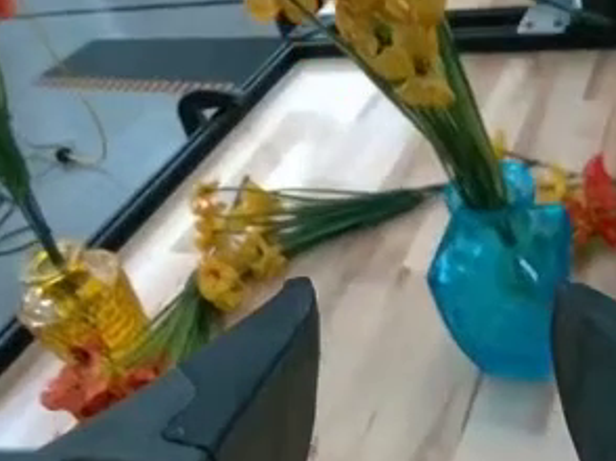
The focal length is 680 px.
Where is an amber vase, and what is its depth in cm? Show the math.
Location: (82, 313)
Edge pixels: (23, 296), (144, 310)
Span in the image = √((144 - 23)² + (310 - 296)²) = 122 px
Physical span ≈ 7.9 cm
Distance from the camera = focal length · physical span / span in the image = 680 · 7.9 / 122 = 44.0 cm
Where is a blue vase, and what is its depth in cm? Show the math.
Location: (501, 258)
Edge pixels: (435, 257), (565, 279)
Span in the image = √((565 - 435)² + (279 - 257)²) = 132 px
Physical span ≈ 7.0 cm
Distance from the camera = focal length · physical span / span in the image = 680 · 7.0 / 132 = 36.1 cm
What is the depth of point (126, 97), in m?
3.15
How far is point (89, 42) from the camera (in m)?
3.88
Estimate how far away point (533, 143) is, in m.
0.59
